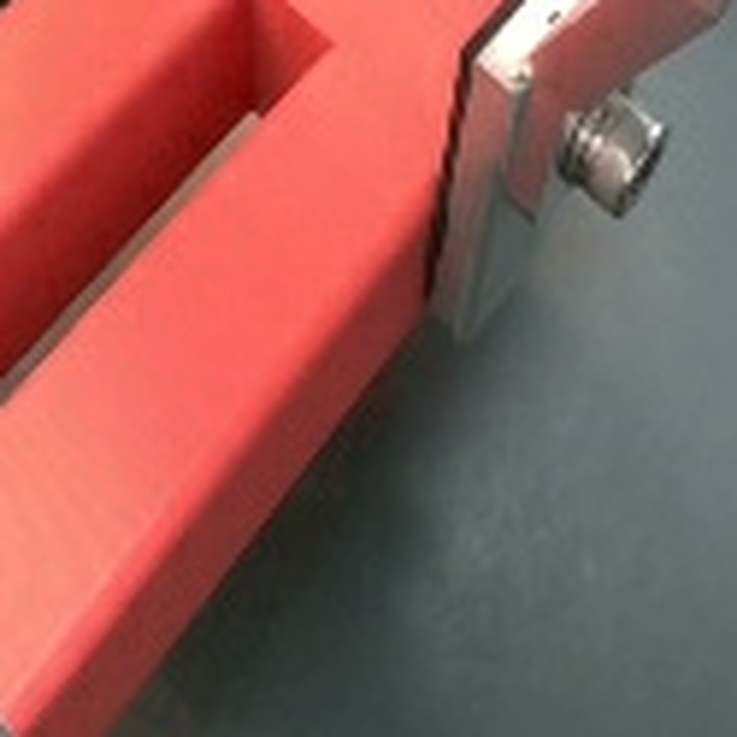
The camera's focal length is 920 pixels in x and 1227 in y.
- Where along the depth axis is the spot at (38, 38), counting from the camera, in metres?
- around 0.133 metres
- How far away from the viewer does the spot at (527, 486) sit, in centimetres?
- around 18.1 centimetres
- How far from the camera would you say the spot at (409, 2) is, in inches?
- around 5.4 inches
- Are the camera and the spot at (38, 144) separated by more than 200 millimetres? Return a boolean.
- false
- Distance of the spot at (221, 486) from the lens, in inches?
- around 4.4 inches
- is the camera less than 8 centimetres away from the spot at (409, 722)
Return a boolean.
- false
